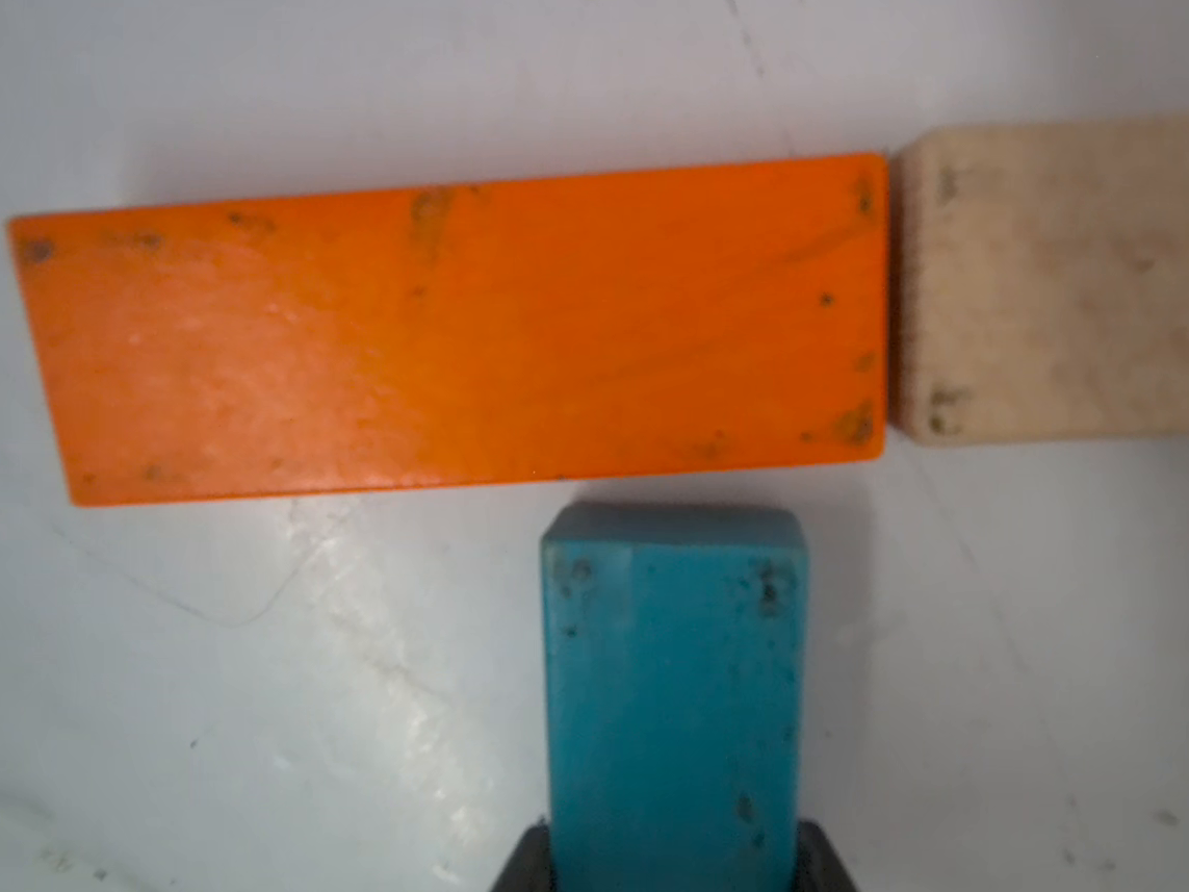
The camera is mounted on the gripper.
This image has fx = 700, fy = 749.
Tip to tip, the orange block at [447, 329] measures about 0.09 meters.
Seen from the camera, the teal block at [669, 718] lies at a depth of 0.07 meters.
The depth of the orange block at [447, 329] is 0.07 meters.
